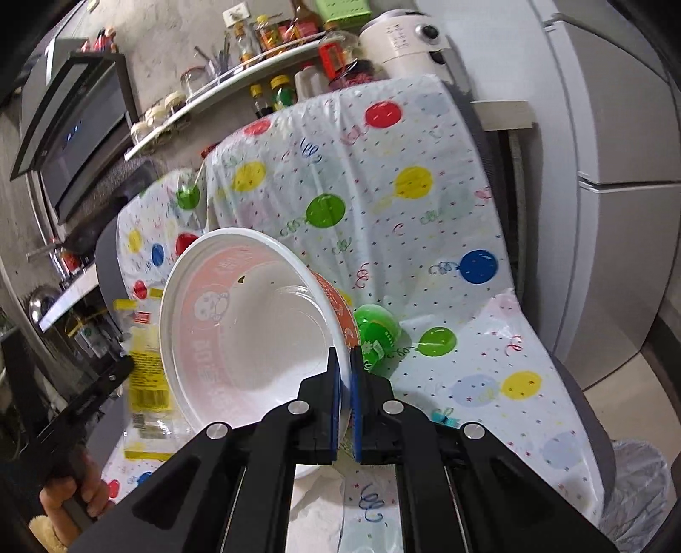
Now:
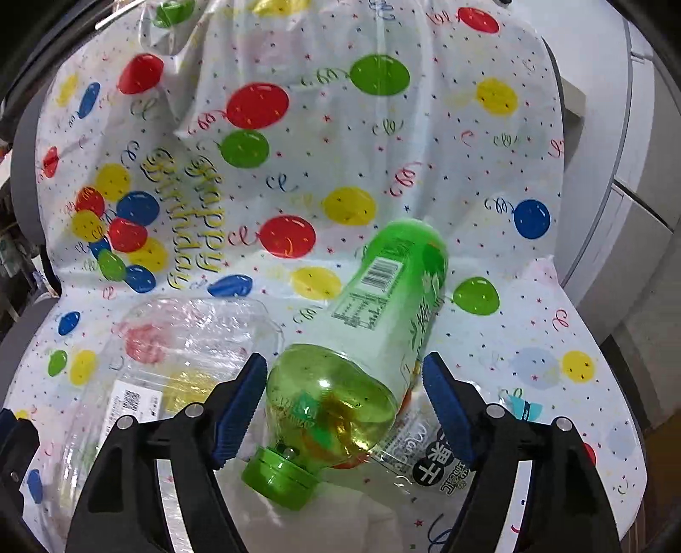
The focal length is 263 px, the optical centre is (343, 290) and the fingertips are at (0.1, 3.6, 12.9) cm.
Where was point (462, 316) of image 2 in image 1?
[421, 359]
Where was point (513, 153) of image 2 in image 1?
[441, 222]
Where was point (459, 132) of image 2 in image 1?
[390, 228]
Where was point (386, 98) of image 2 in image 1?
[334, 227]
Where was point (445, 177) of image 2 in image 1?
[390, 266]
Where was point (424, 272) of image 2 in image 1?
[365, 342]
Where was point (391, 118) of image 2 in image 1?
[341, 239]
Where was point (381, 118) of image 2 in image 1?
[335, 242]
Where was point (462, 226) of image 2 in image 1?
[415, 294]
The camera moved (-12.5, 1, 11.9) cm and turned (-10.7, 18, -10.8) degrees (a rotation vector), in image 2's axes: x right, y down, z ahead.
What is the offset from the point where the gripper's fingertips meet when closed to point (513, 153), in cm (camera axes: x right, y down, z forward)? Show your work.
Same point in image 1: (441, 222)
Lens distortion: too large to triangulate
Estimated depth ≈ 19.4 cm
Right of the camera ≈ 17.0 cm
Down from the camera ≈ -13.7 cm
From the fingertips = (right, down, depth) − fingertips = (17.0, -13.7, 19.4) − (0.1, 3.6, 12.9) = (16.9, -17.3, 6.5) cm
If I closed now, would that point be between the fingertips? no
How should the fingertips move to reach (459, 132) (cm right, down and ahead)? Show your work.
Same point in image 1: (390, 228)
Lens distortion: too large to triangulate
Estimated depth ≈ 18.8 cm
Right of the camera ≈ 10.4 cm
Down from the camera ≈ -14.3 cm
From the fingertips = (right, down, depth) − fingertips = (10.4, -14.3, 18.8) − (0.1, 3.6, 12.9) = (10.3, -17.9, 5.9) cm
If I closed now, would that point be between the fingertips? no
